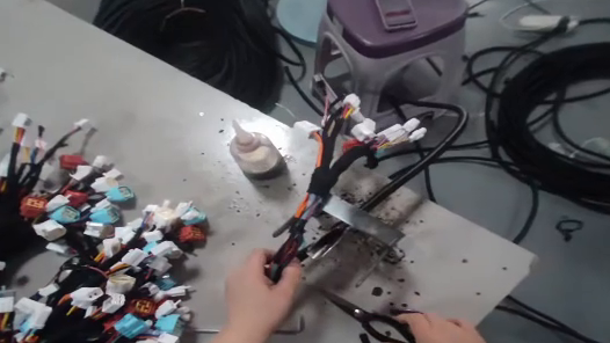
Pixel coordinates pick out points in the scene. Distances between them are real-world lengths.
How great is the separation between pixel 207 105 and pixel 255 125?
9.9 centimetres

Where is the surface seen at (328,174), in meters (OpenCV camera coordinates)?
(0.025, 0.006, 0.407)

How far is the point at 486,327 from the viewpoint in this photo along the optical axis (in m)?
1.17

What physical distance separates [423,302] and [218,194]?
347 mm

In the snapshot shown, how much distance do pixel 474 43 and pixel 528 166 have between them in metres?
0.63

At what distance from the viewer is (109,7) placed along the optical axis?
1413 millimetres

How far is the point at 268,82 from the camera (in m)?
1.45

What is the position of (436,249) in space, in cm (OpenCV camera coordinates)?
(17.5, 13.8, 47.9)

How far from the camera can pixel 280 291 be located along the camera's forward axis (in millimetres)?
354

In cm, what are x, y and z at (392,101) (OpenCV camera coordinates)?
(28.4, -29.3, 129.7)

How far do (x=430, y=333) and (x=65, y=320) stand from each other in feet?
1.48

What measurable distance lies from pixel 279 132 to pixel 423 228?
0.933 ft

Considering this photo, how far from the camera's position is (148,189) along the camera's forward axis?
1.842 feet

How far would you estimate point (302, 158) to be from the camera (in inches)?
21.85

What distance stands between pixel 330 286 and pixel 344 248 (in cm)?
7.0

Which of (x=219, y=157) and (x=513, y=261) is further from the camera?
(x=219, y=157)

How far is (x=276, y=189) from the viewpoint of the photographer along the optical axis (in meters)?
0.53

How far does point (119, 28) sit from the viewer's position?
142.4 centimetres

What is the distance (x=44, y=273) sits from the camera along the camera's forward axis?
1.674ft
